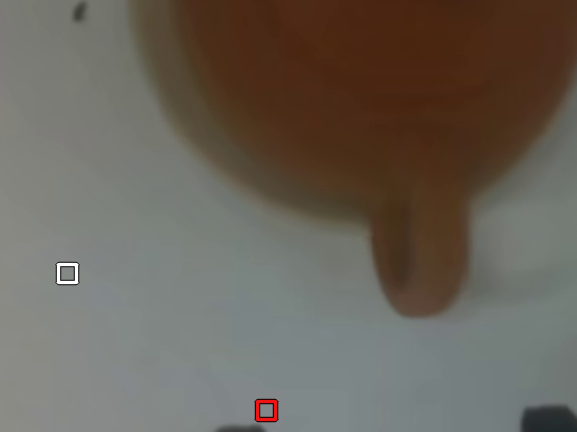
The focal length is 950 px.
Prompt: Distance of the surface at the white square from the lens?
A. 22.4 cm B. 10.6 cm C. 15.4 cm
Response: A. 22.4 cm

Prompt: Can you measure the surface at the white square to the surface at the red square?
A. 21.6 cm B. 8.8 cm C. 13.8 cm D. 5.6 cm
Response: D. 5.6 cm

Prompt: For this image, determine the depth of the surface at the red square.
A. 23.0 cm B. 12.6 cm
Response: A. 23.0 cm

